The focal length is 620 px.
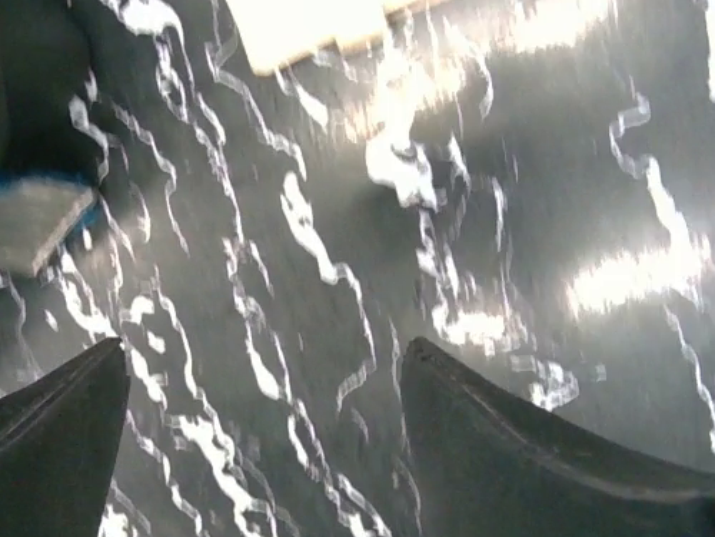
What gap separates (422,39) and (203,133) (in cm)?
11.0

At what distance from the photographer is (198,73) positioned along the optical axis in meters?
0.29

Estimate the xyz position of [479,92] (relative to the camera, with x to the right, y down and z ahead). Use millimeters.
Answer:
(50, -73, 268)

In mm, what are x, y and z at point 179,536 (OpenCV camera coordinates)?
(-110, 165, 369)

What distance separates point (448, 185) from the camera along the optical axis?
0.28 meters

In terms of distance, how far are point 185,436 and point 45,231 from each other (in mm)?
139

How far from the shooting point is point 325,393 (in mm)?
321

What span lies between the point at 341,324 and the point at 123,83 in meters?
0.16

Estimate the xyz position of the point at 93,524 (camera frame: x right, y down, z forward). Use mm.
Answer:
(-50, 48, 111)

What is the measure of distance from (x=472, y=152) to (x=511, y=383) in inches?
4.25

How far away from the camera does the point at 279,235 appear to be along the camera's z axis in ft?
0.99

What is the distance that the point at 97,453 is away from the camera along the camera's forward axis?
116mm

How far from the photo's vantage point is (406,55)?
0.27 metres

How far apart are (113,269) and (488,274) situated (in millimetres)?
195

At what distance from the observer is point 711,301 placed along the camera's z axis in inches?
10.84

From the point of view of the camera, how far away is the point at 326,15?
0.827ft

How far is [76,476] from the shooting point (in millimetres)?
102

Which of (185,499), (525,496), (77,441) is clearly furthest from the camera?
(185,499)

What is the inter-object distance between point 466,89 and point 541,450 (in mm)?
210

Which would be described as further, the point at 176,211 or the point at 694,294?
the point at 176,211

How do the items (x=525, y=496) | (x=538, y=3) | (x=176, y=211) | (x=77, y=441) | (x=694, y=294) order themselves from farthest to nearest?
(x=176, y=211)
(x=694, y=294)
(x=538, y=3)
(x=77, y=441)
(x=525, y=496)

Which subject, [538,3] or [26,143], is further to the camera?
[26,143]

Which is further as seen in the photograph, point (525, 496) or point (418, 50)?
point (418, 50)
